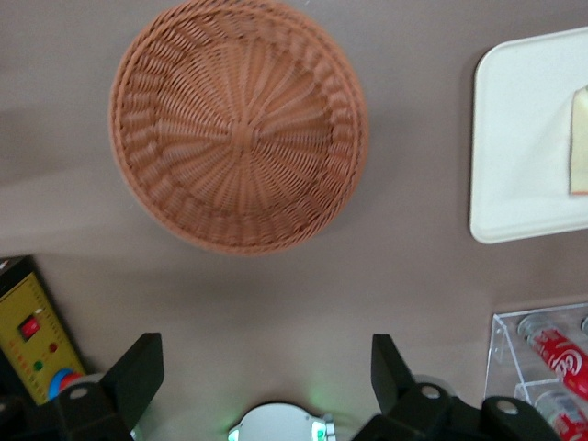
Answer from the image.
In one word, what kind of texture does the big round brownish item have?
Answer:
Woven
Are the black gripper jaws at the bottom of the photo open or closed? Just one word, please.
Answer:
Open
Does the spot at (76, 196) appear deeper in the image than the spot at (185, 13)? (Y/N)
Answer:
Y
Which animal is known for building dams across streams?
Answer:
Beavers are known for building dams across streams.
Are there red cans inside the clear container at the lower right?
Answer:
Yes, there are red cans in the clear container.
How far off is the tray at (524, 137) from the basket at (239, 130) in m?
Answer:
around 0.370 m
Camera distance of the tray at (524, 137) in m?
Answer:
around 0.464 m
